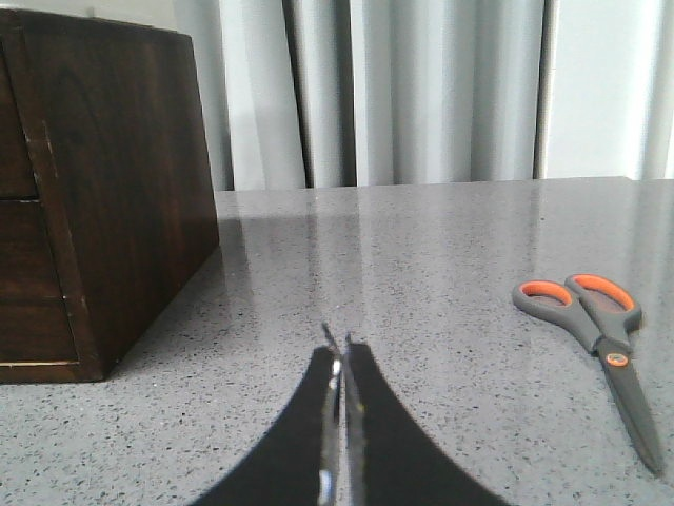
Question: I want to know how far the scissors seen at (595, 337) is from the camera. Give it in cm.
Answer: It's 31.2 centimetres away.

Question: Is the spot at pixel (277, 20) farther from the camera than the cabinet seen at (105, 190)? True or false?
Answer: true

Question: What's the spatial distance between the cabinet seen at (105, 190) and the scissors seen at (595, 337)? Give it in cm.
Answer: It's about 31.0 centimetres.

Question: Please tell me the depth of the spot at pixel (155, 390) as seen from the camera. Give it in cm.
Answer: I'd say 30.1 centimetres.

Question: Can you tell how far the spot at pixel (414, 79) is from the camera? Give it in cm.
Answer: Its depth is about 72.0 centimetres.

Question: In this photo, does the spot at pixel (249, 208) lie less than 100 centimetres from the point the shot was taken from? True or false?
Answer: true

